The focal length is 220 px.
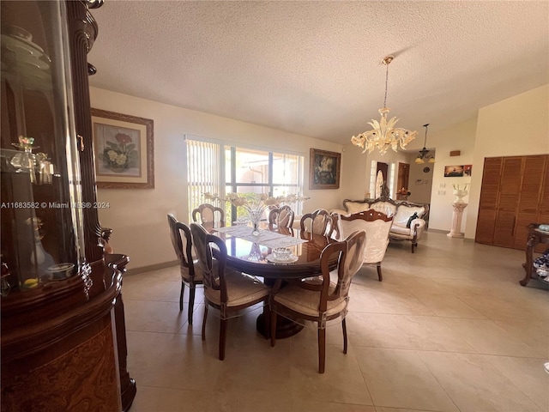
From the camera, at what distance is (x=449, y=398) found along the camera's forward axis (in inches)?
54.2

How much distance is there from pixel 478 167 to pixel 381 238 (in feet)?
13.2

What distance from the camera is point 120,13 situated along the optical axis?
1.78 m

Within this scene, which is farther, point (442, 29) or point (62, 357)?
point (442, 29)

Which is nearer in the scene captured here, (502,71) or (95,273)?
(95,273)

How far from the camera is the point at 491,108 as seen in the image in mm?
4758

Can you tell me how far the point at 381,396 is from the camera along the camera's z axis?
54.7 inches

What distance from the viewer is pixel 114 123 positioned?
2.76 meters

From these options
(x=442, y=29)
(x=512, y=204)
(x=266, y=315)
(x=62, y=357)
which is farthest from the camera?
(x=512, y=204)

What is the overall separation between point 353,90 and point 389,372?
3.52 metres

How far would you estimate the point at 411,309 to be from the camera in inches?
92.7

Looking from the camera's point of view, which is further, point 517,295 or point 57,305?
point 517,295

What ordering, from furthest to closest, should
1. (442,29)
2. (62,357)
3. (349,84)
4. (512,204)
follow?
1. (512,204)
2. (349,84)
3. (442,29)
4. (62,357)

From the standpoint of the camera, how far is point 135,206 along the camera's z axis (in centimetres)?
303

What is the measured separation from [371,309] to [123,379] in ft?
7.18

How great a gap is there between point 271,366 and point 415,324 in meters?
1.45

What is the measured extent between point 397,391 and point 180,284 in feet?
8.09

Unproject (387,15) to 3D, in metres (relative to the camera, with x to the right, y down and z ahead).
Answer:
(1.07, -1.80, 2.10)

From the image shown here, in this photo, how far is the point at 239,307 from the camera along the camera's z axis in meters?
1.67

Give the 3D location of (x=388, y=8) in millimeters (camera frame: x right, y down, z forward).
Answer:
(1032, -1795, 2012)

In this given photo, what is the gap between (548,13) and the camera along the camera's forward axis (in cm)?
232

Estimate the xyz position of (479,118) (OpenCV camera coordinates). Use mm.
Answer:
(4566, -1963, 4945)

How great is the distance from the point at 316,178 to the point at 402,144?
8.39 feet
